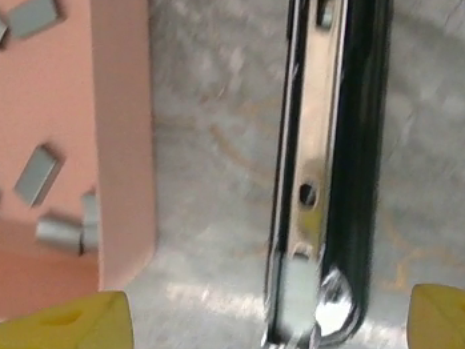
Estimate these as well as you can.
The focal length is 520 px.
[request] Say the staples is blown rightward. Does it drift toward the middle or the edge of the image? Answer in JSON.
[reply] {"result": "the middle"}
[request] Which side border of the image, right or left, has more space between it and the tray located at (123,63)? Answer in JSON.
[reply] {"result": "right"}
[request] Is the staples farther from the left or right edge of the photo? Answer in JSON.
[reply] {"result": "right"}
